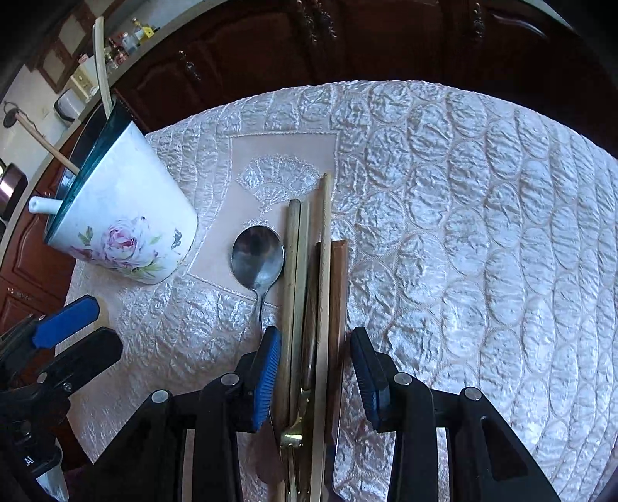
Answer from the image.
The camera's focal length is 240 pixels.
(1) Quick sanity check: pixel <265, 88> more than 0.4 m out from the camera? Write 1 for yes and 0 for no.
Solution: 1
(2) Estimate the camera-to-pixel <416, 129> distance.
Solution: approximately 0.127 m
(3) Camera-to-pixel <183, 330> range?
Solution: approximately 0.154 m
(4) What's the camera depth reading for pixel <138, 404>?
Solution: approximately 0.140 m
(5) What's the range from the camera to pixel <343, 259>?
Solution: approximately 0.138 m
